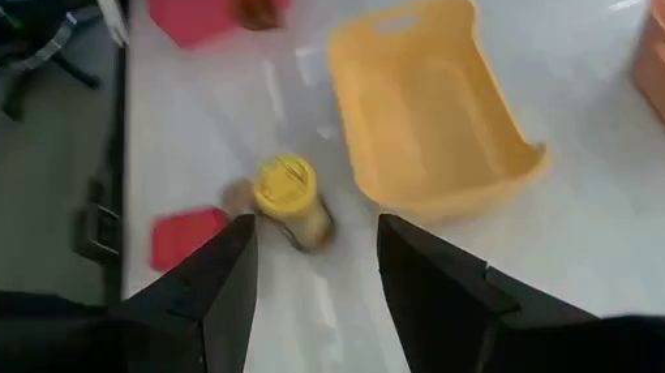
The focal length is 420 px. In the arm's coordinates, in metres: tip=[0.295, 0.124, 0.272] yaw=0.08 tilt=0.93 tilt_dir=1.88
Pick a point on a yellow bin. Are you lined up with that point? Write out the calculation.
Yellow bin: at (445, 158)
Going straight down, the gripper lands at: (397, 352)
Gap right in the picture ≈ 0.067 m
Gap up in the picture ≈ 0.167 m
Picture right, in the arm's axes = (cos(yaw), sin(yaw)) = (cos(0.08), sin(0.08)) = (0.997, 0.080)
Picture up, in the arm's axes = (-sin(yaw), cos(yaw)) = (-0.080, 0.997)
Move = gap right × picture right + gap up × picture up = 0.067 × (0.997, 0.080) + 0.167 × (-0.080, 0.997) = (0.053, 0.172) m
Goal = tip + move = (0.295, 0.124) + (0.053, 0.172) = (0.348, 0.296) m
Length of the move = √(0.053² + 0.172²) = 0.180 m
Lined up (within 0.02 m)? 0.180 ≥ 0.02, so no
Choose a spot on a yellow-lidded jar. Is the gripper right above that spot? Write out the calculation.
Yellow-lidded jar: at (284, 188)
Going straight down, the gripper lands at: (397, 352)
Gap right in the picture ≈ -0.061 m
Gap up in the picture ≈ 0.101 m
Picture right, in the arm's axes = (cos(yaw), sin(yaw)) = (cos(0.08), sin(0.08)) = (0.997, 0.080)
Picture up, in the arm's axes = (-sin(yaw), cos(yaw)) = (-0.080, 0.997)
Move = gap right × picture right + gap up × picture up = -0.061 × (0.997, 0.080) + 0.101 × (-0.080, 0.997) = (-0.069, 0.096) m
Goal = tip + move = (0.295, 0.124) + (-0.069, 0.096) = (0.226, 0.220) m
Length of the move = √((-0.069)² + 0.096²) = 0.118 m
Lined up (within 0.02 m)? 0.118 ≥ 0.02, so no
